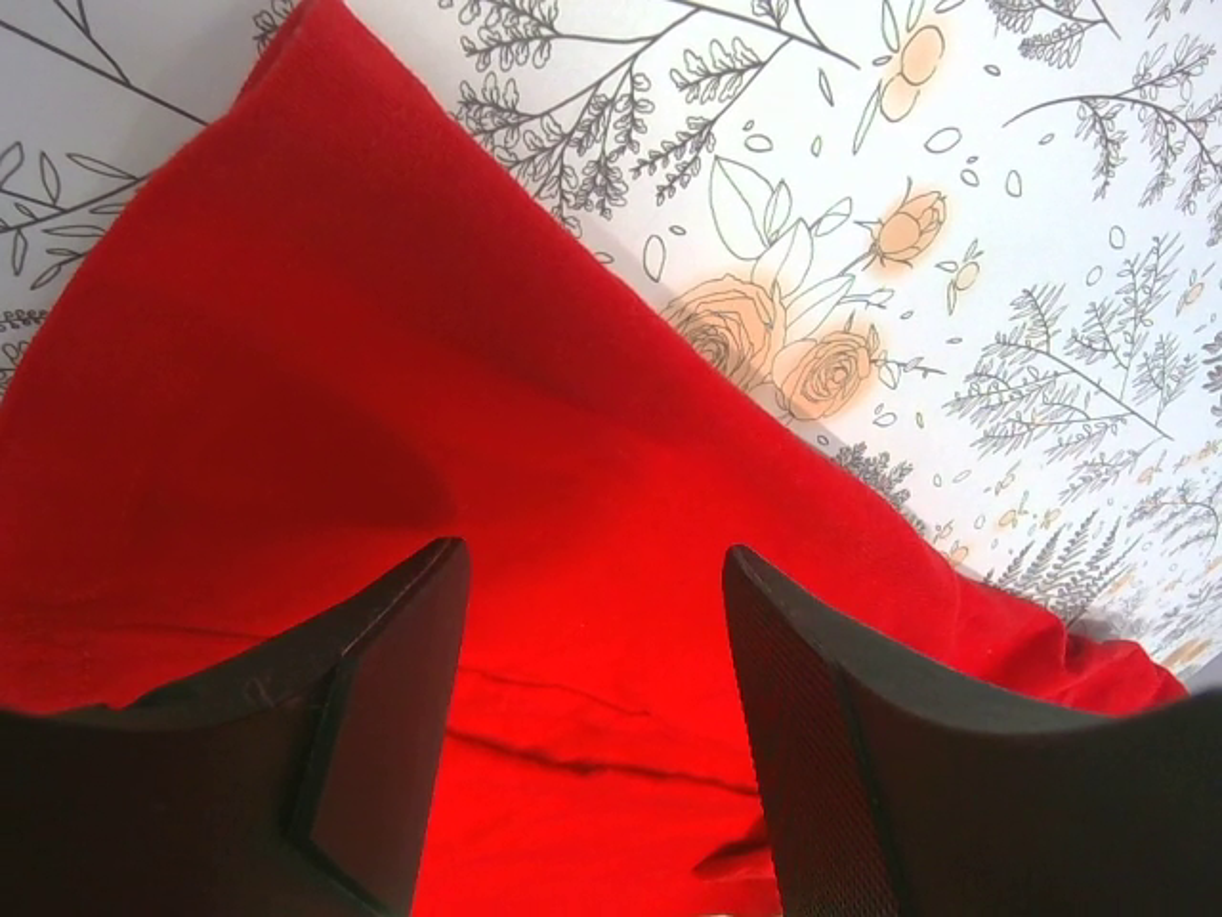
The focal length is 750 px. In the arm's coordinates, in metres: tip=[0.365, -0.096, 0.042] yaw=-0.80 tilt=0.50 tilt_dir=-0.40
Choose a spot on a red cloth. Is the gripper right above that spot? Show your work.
Red cloth: pixel (333, 354)
Spot straight below the gripper: (550, 498)
Gap right in the picture ≈ -0.037 m
Gap up in the picture ≈ 0.045 m
Picture right, in the arm's axes = (cos(yaw), sin(yaw)) = (cos(-0.80), sin(-0.80)) = (0.697, -0.717)
Picture up, in the arm's axes = (-sin(yaw), cos(yaw)) = (0.717, 0.697)
Move = gap right × picture right + gap up × picture up = -0.037 × (0.697, -0.717) + 0.045 × (0.717, 0.697) = (0.006, 0.058) m
Goal = tip + move = (0.365, -0.096) + (0.006, 0.058) = (0.371, -0.038) m
Distance to move = √(0.006² + 0.058²) = 0.058 m
Lined up (within 0.02 m)? 0.058 ≥ 0.02, so no
